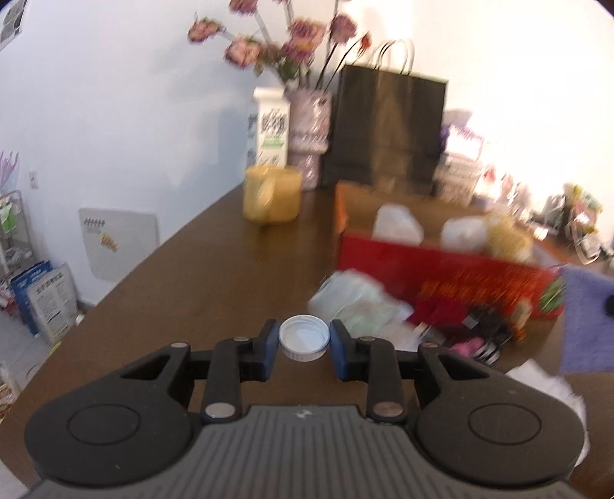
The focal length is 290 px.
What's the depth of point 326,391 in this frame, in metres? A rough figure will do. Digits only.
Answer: 0.19
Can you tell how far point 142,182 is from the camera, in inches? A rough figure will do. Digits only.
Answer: 33
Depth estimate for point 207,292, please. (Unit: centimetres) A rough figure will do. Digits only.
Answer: 28
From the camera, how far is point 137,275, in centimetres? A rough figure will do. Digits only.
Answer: 29
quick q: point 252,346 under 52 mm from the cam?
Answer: Nope.
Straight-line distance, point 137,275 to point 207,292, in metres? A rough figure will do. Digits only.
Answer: 0.09
